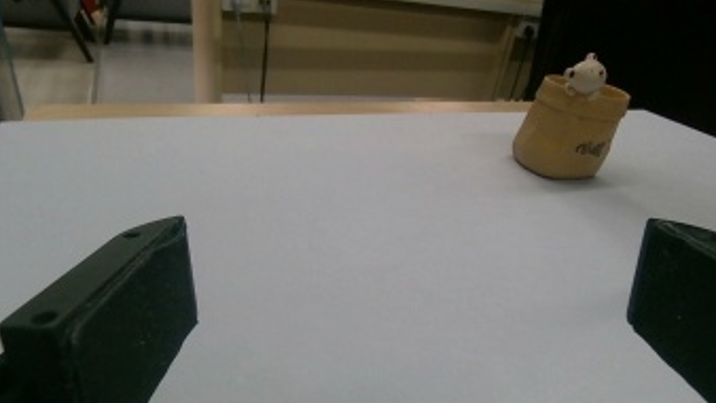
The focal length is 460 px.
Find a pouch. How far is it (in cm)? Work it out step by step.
Position in the image: (564, 134)
Endpoints: (545, 177), (586, 95)
Span in the image = sqrt((586 - 545)**2 + (177 - 95)**2) = 92 px
Physical span ~ 7.5 cm
Distance from the camera = focal length * physical span / span in the image = 460 * 7.5 / 92 = 37.5 cm
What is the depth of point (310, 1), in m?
1.488
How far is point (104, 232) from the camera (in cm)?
26.0
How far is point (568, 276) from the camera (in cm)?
28.5
